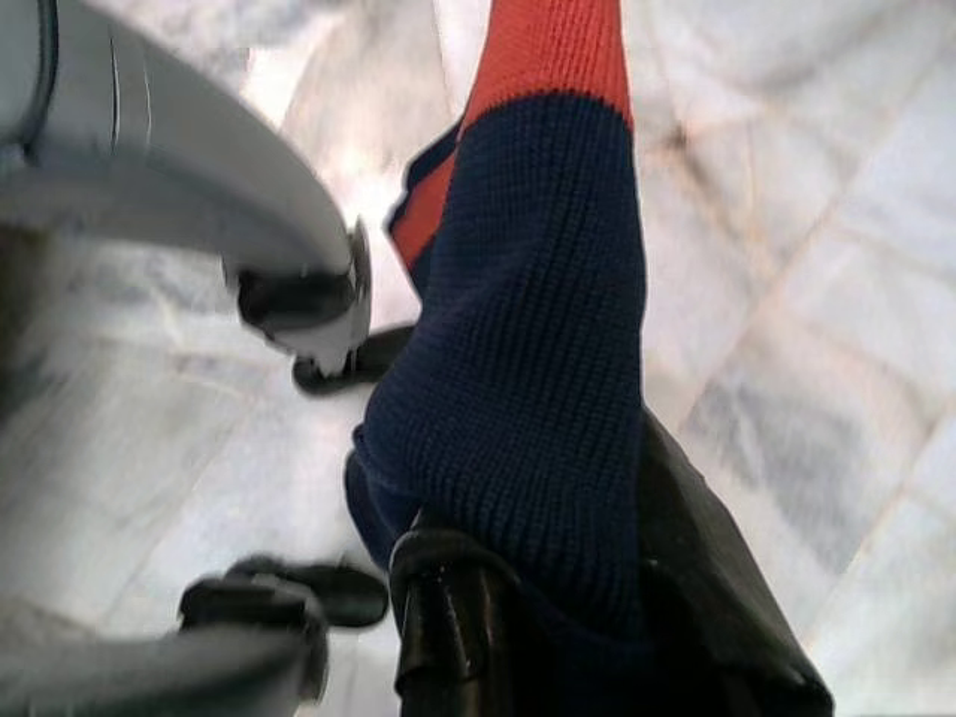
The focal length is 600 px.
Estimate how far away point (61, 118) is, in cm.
21.6
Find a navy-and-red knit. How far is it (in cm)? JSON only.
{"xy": [502, 421], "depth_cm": 6.4}
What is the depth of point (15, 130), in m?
0.208
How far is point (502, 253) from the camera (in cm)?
7.3
